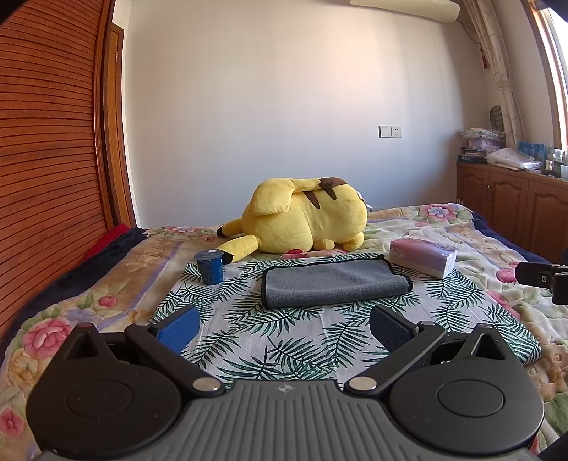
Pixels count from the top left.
Prompt: Is the blue cup's width bigger than 10 centimetres?
Response: No

Prompt: Is it the blue cup or the yellow plush toy that's farther from the camera?
Response: My answer is the yellow plush toy.

Prompt: What distance separates the tissue box from the camera?
Response: Around 53.3 centimetres.

Prompt: Depth comparison between the grey towel and the leaf-print cloth: which is farther?
Response: I'd go with the grey towel.

